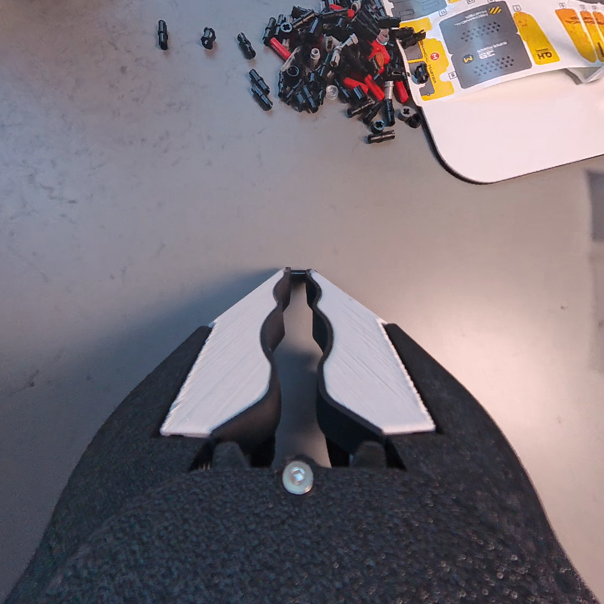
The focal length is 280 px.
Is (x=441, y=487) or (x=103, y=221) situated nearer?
(x=441, y=487)

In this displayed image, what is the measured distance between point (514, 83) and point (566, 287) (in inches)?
5.30

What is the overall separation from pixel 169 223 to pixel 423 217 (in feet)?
0.49

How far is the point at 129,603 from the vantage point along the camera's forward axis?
39 mm

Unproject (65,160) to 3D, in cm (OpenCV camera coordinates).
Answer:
(-13.6, -8.2, 15.8)

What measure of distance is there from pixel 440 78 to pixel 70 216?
0.24 metres

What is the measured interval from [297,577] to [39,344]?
17.2 cm

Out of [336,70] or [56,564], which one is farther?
[336,70]

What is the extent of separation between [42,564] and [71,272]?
0.480ft

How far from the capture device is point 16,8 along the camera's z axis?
0.552ft

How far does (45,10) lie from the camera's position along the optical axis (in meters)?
0.17

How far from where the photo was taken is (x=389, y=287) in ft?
0.52

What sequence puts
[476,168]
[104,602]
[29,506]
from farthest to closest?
[476,168], [29,506], [104,602]

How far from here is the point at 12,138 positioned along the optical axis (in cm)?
15.8

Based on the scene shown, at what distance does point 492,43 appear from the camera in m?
0.17

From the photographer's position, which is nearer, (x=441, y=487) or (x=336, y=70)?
(x=441, y=487)

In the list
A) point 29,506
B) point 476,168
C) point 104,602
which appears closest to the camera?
point 104,602

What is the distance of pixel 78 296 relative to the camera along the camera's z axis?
0.15m

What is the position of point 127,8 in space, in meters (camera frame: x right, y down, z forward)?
(-0.110, -0.187, 0.173)

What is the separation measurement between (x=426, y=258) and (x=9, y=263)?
23.2 centimetres

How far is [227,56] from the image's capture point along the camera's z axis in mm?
173

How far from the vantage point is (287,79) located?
16.8 cm

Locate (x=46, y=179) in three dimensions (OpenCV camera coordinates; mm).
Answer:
(-145, -70, 156)
